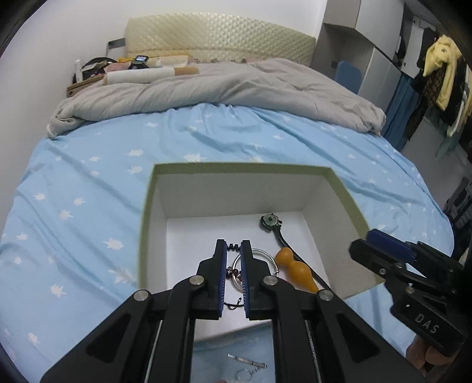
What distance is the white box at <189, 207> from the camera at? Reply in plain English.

It's 25.3 cm away.

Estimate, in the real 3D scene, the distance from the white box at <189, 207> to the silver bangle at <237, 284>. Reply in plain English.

Somewhere around 12.6 cm.

